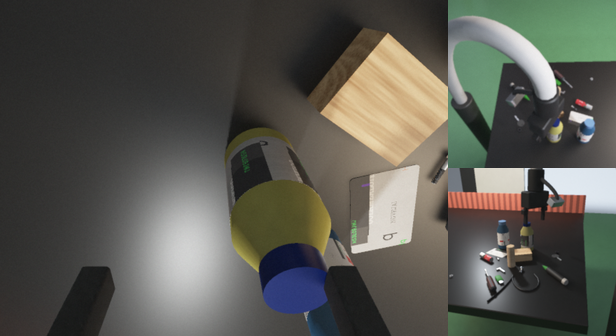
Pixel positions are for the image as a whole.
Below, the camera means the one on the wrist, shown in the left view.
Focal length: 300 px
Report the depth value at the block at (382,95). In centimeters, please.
Looks like 17.1 centimeters.

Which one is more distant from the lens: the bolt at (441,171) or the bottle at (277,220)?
I'd go with the bolt.

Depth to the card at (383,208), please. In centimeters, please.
25.0 centimeters.

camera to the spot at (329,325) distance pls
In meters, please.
I'd say 0.190 meters.

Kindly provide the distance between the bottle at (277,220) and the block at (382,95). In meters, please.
approx 0.101 meters

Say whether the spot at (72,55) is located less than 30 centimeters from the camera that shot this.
yep

